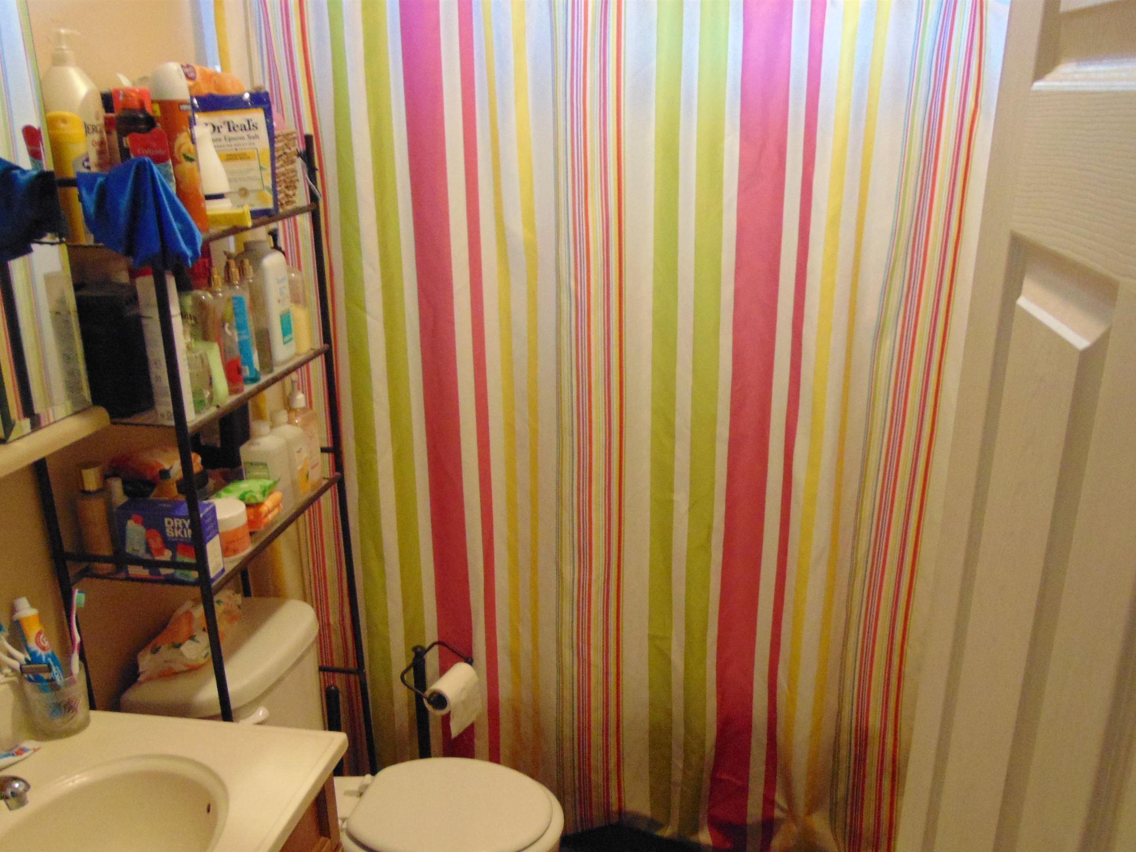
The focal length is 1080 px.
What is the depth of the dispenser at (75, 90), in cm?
147.7
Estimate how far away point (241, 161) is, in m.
1.731
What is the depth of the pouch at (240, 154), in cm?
175.8
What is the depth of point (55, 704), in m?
1.566
